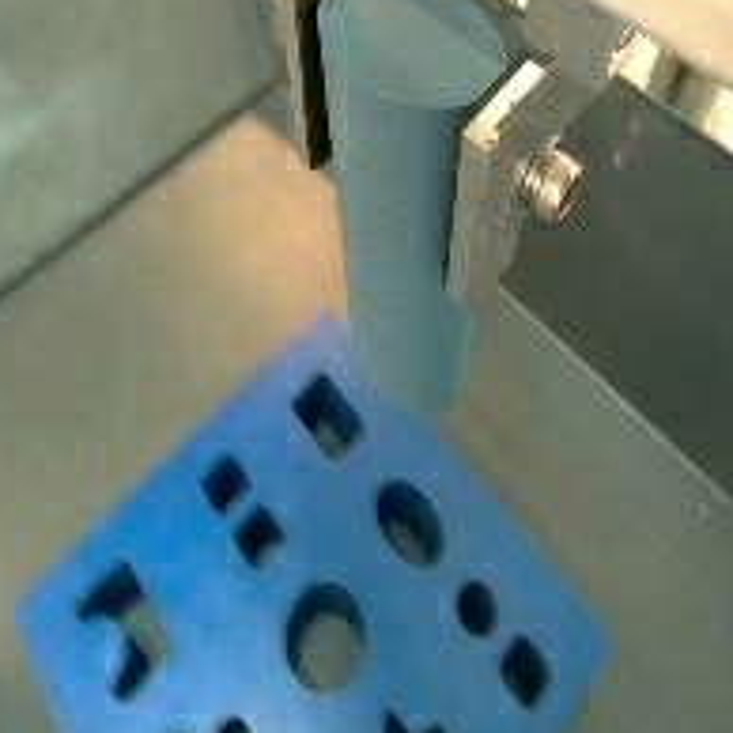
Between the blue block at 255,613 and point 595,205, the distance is 28 cm.
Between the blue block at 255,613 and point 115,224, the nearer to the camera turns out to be the blue block at 255,613.
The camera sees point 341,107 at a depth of 12 cm.
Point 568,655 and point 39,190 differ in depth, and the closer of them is point 568,655.
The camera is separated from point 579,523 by 41 cm.
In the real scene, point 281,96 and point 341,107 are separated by 49 cm, point to point.
